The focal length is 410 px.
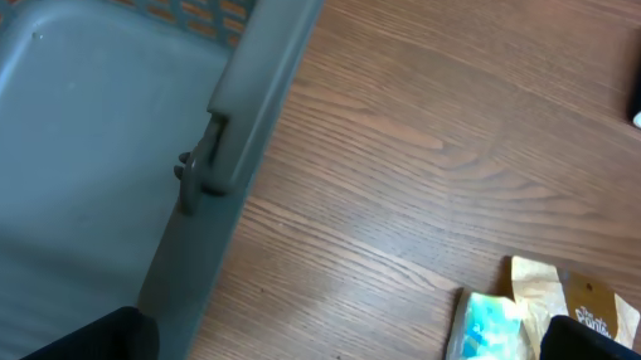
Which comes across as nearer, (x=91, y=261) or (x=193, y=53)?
(x=91, y=261)

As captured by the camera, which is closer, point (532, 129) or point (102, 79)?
point (102, 79)

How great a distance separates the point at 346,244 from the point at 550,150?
0.760 ft

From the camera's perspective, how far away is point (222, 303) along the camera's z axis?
36.5 centimetres

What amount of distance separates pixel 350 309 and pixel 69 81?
31.2 cm

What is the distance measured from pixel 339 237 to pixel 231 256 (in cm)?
9.9

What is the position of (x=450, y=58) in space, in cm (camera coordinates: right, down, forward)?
(13.4, -12.5, 41.4)

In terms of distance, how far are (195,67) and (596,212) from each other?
0.413 meters

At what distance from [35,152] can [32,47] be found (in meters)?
0.091

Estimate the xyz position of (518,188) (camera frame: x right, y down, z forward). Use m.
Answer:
(0.198, 0.008, 0.396)

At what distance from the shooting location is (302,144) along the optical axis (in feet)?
1.284

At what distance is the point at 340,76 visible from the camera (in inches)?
15.92

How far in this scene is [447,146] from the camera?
1.310 feet

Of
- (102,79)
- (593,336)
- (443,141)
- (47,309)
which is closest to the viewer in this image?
(593,336)

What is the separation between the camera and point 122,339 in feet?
0.286

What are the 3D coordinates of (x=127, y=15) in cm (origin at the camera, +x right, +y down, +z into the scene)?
(-16.7, -14.3, 36.7)

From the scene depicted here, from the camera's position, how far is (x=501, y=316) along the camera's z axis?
345 millimetres

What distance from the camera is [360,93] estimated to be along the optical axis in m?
0.403

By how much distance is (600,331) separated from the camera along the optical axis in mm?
337

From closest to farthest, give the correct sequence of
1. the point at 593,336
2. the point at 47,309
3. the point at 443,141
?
the point at 593,336, the point at 47,309, the point at 443,141

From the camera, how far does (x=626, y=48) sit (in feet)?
1.406

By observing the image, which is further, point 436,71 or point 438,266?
point 436,71

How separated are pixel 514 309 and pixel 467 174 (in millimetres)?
132
